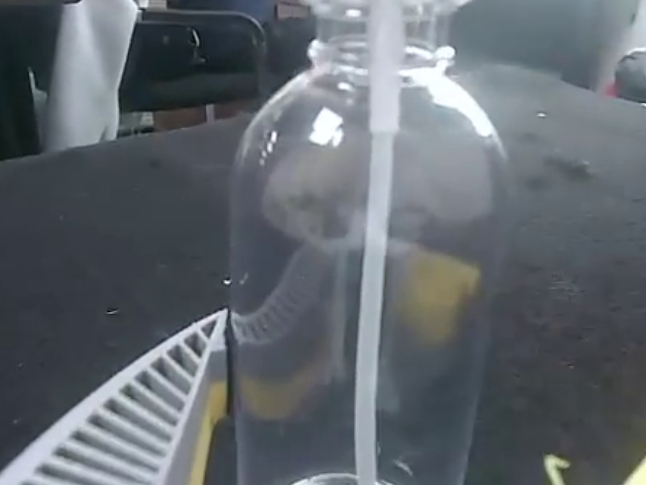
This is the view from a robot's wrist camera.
Which is further into the scene, point [552, 196] or point [26, 121]?
point [26, 121]
How far back from the lens is point [309, 196] (inches)?
around 3.7 inches
Judging from the image, how far is point [450, 151] from point [423, 371] (inches)?
around 1.3 inches
how far away is point [423, 371] from the camera in this shot
Use inches.
around 4.0 inches
I want to know how far point [450, 151] is from the camera. Use inches.
around 3.7 inches
